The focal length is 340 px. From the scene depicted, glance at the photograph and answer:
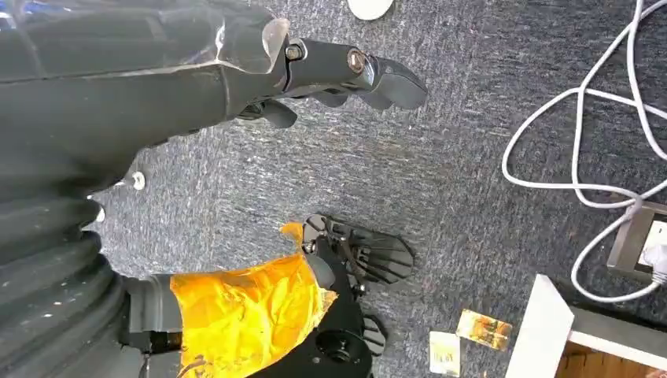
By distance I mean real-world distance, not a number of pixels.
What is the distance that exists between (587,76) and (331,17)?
460 mm

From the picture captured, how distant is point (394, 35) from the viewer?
0.629m

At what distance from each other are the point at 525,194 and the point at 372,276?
32.0cm

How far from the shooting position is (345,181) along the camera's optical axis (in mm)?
699

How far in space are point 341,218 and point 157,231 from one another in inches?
21.65

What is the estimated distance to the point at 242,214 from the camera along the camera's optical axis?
2.653 feet

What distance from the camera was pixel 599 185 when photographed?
484 mm

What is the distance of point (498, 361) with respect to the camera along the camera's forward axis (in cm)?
63.0

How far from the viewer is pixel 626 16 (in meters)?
0.499

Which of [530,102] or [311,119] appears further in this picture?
[311,119]

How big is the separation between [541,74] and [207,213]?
0.768m

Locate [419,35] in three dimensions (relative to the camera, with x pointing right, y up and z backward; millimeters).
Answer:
(142, 289, -611)

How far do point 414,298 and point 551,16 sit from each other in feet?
1.784

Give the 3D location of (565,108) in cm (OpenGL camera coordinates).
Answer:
(36.1, 13.9, -54.0)

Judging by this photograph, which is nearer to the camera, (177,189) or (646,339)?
(646,339)

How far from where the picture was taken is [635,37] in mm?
497

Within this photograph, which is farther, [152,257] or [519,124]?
[152,257]

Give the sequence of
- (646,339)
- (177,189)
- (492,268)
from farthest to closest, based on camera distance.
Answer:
1. (177,189)
2. (492,268)
3. (646,339)

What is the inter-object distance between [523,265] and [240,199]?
610 millimetres

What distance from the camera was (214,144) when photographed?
0.813 metres

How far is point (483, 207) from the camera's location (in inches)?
23.85

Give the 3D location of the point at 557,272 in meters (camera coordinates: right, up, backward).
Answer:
(0.368, -0.132, -0.573)

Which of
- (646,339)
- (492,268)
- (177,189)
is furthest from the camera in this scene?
(177,189)
